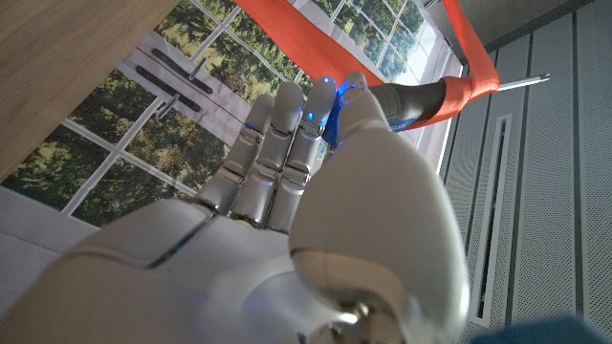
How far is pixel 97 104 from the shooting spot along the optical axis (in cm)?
36.9

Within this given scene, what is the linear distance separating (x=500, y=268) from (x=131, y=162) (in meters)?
1.567

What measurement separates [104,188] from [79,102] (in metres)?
0.138

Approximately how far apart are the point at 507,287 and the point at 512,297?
1.75 inches

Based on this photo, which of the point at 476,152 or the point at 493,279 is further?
the point at 476,152

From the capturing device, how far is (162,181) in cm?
39.9

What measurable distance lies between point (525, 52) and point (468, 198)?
106.7 centimetres

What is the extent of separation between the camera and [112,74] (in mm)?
383

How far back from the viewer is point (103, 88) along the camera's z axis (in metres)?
0.375

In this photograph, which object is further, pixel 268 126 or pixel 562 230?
pixel 562 230

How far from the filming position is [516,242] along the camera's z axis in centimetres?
110.3

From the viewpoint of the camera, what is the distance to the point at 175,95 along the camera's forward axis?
42.4cm

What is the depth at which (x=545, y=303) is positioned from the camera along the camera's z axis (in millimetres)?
940

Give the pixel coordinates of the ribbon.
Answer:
[474, 57]

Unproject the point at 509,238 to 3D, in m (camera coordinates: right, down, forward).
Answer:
(1.066, 0.292, 1.135)

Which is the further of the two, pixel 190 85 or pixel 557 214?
pixel 557 214

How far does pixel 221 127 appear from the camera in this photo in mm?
455

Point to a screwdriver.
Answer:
(411, 103)

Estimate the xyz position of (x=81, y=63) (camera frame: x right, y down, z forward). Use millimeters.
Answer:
(-336, -158, 313)
